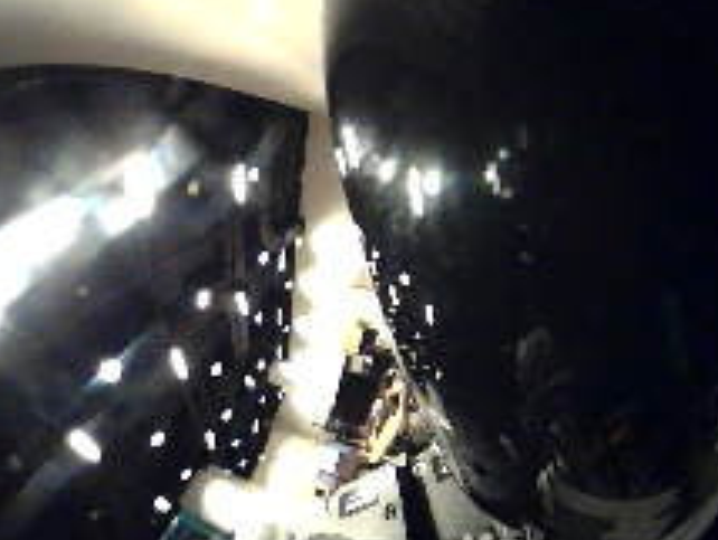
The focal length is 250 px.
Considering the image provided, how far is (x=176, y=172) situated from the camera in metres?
2.499

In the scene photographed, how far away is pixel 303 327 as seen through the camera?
618.2 cm

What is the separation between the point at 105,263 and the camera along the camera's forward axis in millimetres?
1911

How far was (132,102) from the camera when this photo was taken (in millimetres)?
1631

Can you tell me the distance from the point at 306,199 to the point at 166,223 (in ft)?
11.000

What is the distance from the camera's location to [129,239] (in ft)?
7.049

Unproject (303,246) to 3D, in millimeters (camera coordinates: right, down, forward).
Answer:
(-1293, -541, 5878)

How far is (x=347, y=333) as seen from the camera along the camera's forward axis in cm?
573.8

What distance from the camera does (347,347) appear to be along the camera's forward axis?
574.3 cm

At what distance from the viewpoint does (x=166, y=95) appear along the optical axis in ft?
6.415

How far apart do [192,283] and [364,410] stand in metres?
2.921

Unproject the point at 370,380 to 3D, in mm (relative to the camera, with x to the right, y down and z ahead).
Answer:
(108, 939, 2090)

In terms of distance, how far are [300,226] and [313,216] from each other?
0.426m

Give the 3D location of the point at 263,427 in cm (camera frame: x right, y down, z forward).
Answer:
(-249.2, 434.8, 606.0)

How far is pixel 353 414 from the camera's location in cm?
216.3

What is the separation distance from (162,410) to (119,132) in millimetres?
3919

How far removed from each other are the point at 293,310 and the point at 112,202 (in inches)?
190.46
